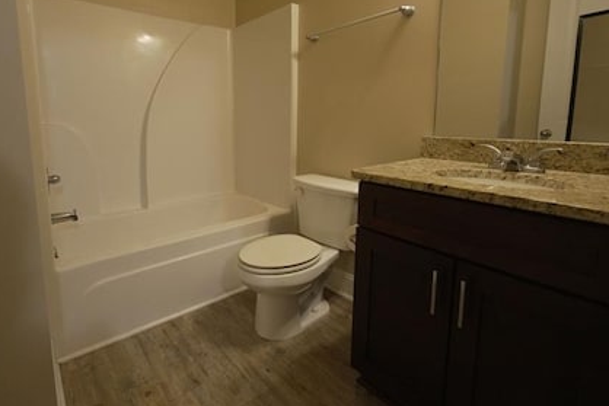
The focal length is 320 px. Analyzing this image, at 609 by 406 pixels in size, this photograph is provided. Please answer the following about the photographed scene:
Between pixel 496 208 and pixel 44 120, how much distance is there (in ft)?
7.17

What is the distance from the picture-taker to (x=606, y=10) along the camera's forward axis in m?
1.12

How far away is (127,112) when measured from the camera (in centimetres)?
197

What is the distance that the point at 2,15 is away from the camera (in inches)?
16.5

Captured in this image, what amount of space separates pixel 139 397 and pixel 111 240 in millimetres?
1084

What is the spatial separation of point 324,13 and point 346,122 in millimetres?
653

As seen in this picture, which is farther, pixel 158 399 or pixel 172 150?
pixel 172 150

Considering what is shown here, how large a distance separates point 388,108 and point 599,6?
77 centimetres

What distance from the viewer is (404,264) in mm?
1103

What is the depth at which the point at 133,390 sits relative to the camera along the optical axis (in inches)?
50.2

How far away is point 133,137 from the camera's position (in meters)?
2.04

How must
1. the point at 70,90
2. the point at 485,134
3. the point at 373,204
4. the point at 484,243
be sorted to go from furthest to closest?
the point at 70,90 > the point at 485,134 > the point at 373,204 > the point at 484,243

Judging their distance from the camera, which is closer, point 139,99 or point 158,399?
point 158,399

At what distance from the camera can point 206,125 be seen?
2.38m

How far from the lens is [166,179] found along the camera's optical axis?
225cm

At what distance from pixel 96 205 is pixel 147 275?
750 mm

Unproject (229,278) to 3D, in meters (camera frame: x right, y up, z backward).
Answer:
(-0.47, -0.43, -1.93)

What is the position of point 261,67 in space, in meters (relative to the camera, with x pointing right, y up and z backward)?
(-0.33, 0.99, -2.17)

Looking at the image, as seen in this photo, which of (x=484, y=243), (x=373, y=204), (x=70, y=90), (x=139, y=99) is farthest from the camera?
(x=139, y=99)

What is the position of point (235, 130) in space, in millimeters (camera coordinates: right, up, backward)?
(-595, 618, -2531)

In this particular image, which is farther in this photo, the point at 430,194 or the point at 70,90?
the point at 70,90

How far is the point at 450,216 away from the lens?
0.97m

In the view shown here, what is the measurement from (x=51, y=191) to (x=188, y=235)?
2.94 feet
